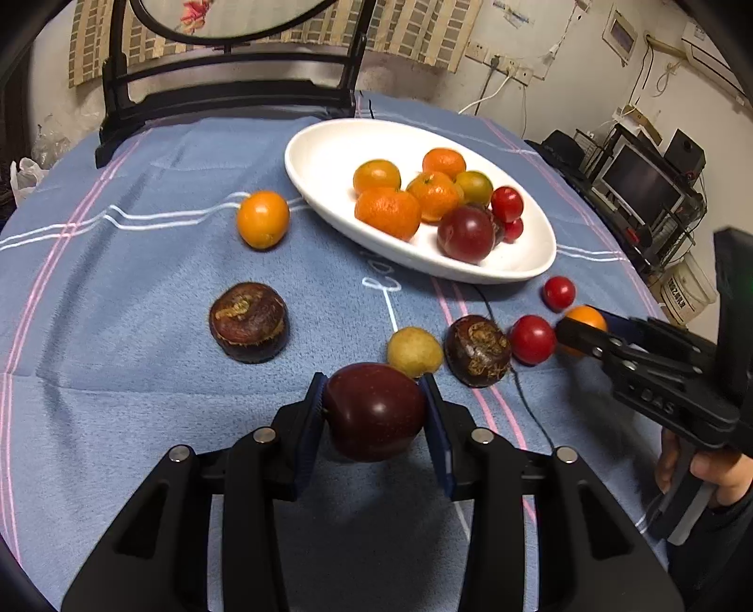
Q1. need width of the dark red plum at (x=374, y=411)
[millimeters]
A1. 37 millimeters.

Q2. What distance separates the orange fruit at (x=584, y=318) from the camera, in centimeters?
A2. 16.1 centimeters.

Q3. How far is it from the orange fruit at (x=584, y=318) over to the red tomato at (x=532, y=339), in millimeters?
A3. 48 millimeters.

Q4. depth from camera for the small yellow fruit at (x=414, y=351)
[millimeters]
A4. 137 millimeters.

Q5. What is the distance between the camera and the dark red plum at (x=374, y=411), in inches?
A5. 3.6 inches.

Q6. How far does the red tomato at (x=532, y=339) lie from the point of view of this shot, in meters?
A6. 0.160 meters.

